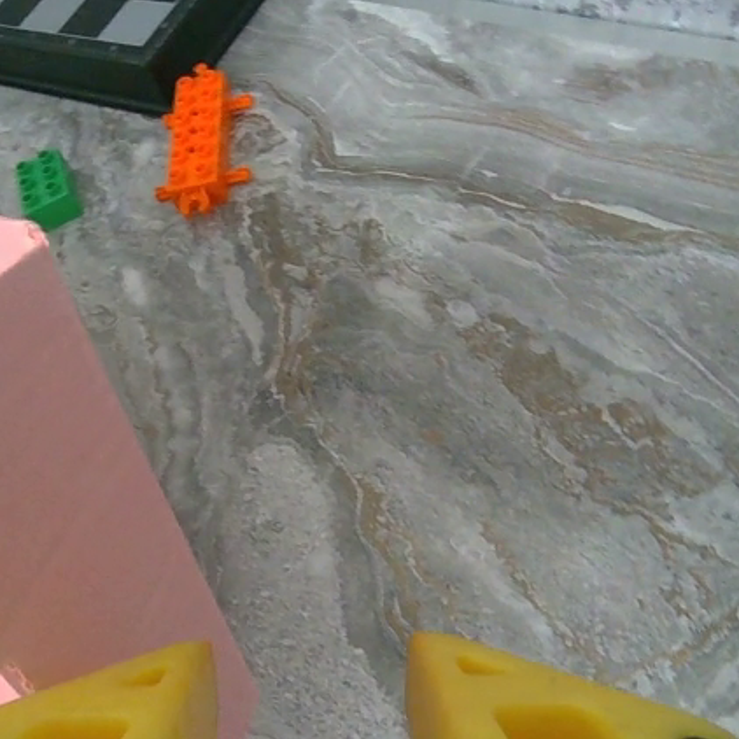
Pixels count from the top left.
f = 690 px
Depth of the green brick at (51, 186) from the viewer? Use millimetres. roughly 425 millimetres
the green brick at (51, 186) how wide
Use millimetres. roughly 36 millimetres
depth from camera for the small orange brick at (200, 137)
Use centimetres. roughly 40.7 centimetres
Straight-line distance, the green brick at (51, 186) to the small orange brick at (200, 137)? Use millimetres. roughly 100 millimetres
